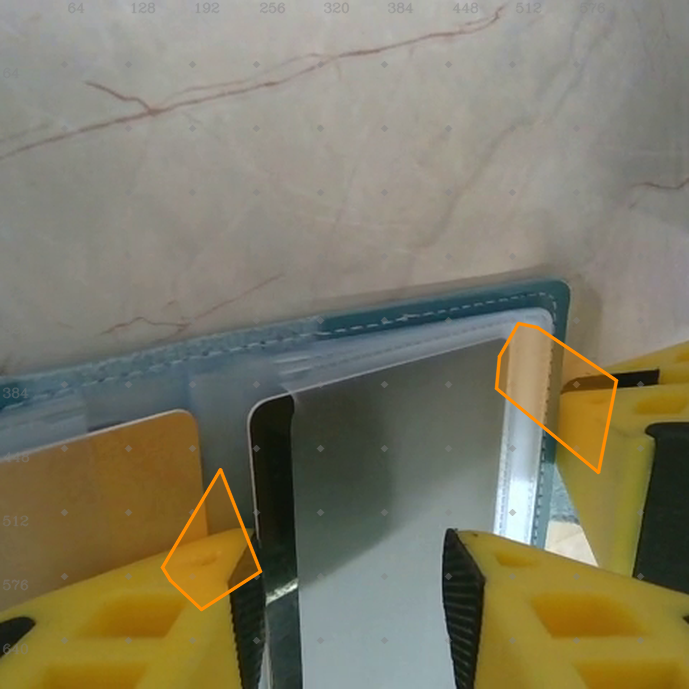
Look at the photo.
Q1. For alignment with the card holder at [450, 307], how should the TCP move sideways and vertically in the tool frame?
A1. Right: 1.7 cm, up: 3.2 cm.

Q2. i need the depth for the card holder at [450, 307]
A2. About 10.6 cm.

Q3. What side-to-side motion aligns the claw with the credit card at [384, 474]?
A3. Right: 0.5 cm.

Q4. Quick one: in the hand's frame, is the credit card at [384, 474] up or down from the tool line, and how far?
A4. Up: 0.6 cm.

